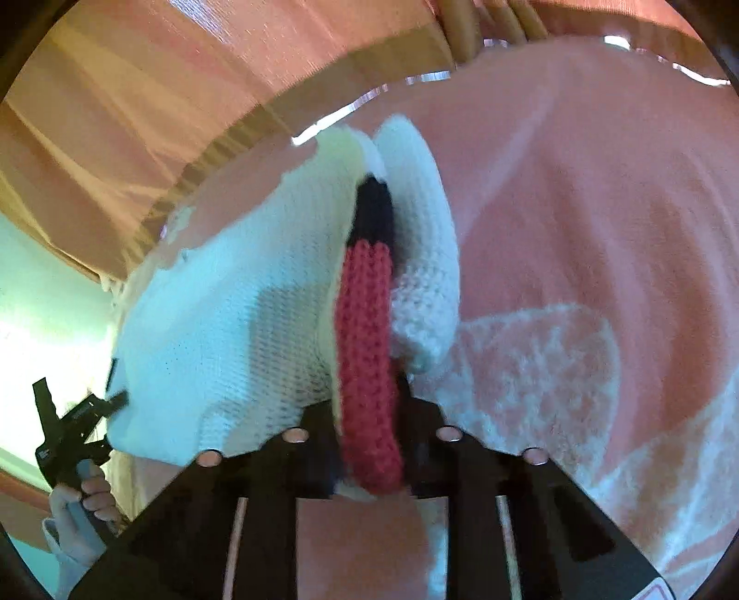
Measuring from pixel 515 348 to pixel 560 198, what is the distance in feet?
0.301

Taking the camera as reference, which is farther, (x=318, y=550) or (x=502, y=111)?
(x=502, y=111)

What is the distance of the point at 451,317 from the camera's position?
0.105 metres

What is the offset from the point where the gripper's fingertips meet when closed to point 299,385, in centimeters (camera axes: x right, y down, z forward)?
(-3.5, 0.1, 0.3)

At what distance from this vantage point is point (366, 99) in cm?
31.5

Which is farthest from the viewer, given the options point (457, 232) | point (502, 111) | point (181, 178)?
point (181, 178)

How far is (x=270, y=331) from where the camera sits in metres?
0.158

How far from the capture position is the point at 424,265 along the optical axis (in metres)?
0.109

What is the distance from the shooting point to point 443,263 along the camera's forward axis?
4.32 inches

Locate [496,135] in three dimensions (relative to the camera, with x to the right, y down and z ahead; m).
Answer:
(0.094, -0.128, 0.171)

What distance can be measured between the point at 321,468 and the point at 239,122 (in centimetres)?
50.7

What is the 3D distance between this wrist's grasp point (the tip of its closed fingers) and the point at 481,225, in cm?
10.4

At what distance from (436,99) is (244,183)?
29.3 cm

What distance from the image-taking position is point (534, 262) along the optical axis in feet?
0.400

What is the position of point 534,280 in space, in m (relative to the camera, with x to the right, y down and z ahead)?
(0.077, -0.013, 0.118)

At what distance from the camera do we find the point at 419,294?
10.2 centimetres

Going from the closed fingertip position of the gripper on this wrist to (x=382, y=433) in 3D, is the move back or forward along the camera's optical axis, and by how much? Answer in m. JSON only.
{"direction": "back", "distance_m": 0.051}

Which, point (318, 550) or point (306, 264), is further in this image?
point (306, 264)

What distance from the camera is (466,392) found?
0.114 meters

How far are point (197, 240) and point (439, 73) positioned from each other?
0.416m

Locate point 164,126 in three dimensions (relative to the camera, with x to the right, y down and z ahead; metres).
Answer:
(-0.361, -0.319, 0.330)

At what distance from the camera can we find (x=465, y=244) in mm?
147

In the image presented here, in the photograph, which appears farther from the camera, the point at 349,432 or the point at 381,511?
the point at 381,511

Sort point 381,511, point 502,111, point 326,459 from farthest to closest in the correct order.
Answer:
point 502,111, point 381,511, point 326,459

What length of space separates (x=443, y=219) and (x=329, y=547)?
16.8 cm

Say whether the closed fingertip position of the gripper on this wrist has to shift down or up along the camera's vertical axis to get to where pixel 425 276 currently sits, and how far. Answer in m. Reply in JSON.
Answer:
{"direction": "up", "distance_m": 0.048}

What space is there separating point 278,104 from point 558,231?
0.378m
